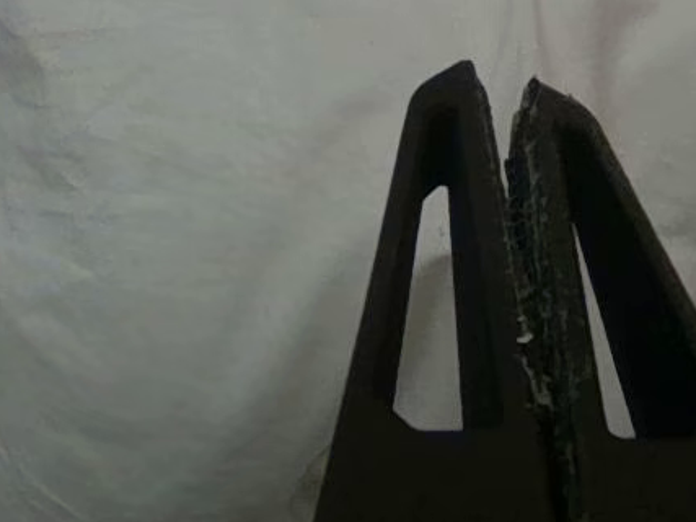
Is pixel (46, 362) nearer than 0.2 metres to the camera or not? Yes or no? no
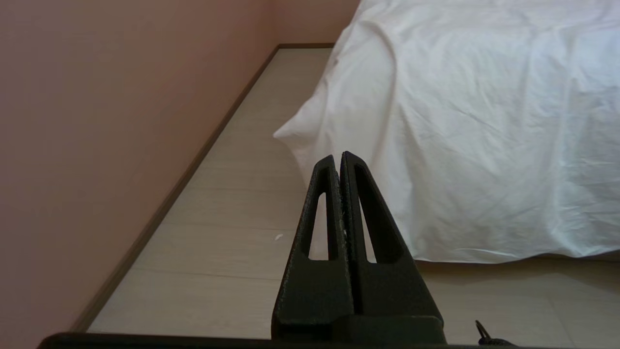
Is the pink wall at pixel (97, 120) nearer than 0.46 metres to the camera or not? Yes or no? no
